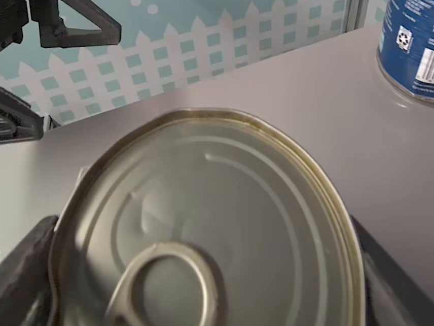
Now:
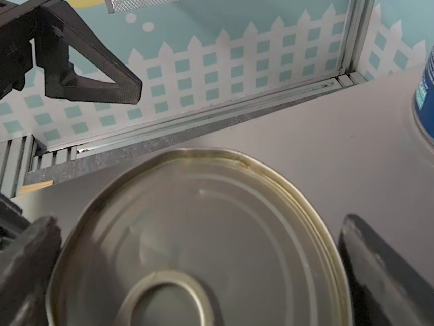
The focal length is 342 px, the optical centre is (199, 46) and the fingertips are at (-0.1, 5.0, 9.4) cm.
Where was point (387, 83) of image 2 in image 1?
[359, 36]
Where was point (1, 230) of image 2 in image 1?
[16, 120]
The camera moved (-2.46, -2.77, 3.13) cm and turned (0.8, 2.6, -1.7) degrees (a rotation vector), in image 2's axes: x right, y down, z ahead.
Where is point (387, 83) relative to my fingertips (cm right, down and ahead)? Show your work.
Match in image 1: (359, 36)
Lens distortion: small
With the camera's turn undone = (359, 36) rotated by (-0.8, -2.6, 1.7) degrees = (341, 45)
Disparity in x = 341 - 387 = -46 px
Pixels from centre = 341 - 199 = 142 px
Depth = (focal length * move right - pixels from centre * move ahead) / disparity = (342 * (-2.46) - 142 * 3.13) / (-46) = (-841.32 - 444.46) / (-46) = -1285.78 / (-46) = 28.0 cm
Right of the camera ≈ 15.5 cm
Down from the camera ≈ 2.9 cm
Offset = (right, down, depth) - fingertips = (15.5, 2.9, 28.0) - (-0.1, 5.0, 9.4) = (15.6, -2.1, 18.6) cm
Between the fingers? no
